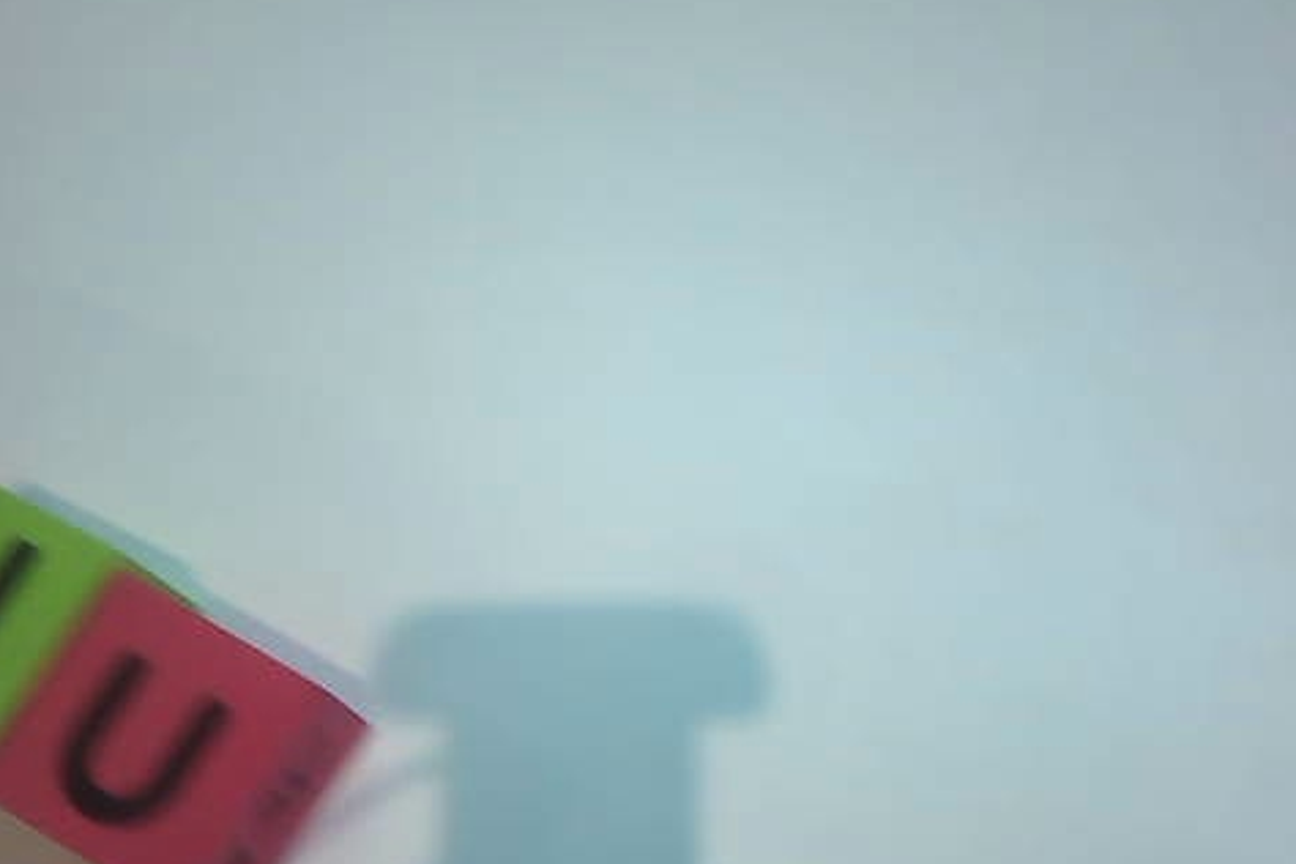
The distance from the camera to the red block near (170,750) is 23.8 cm.
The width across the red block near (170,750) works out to 5.8 cm.
